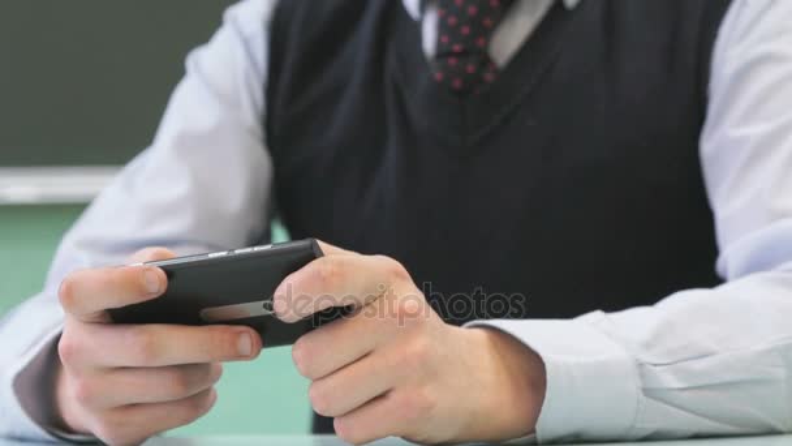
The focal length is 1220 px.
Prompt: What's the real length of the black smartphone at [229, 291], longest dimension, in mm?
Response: approximately 108mm

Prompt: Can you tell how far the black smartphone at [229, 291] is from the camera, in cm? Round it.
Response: approximately 58cm

